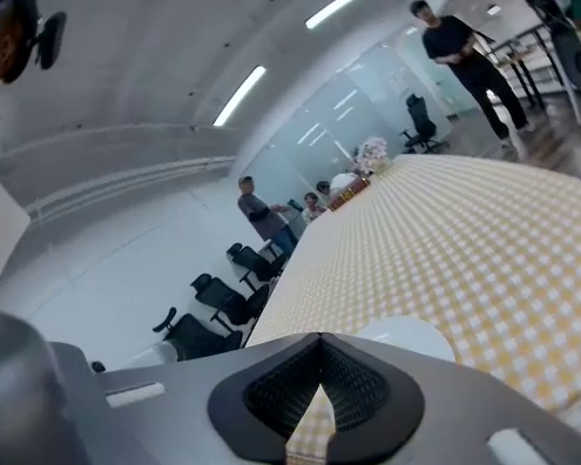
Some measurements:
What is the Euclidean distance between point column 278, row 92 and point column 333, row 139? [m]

Roughly 1.556 m.

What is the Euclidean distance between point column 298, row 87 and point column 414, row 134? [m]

Roughly 2.501 m.

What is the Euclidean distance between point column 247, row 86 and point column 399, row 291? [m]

Roughly 3.309 m.

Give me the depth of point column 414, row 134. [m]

Point column 414, row 134 sits about 2.688 m away.

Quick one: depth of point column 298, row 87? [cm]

308.6 cm from the camera.

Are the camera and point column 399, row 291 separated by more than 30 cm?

No

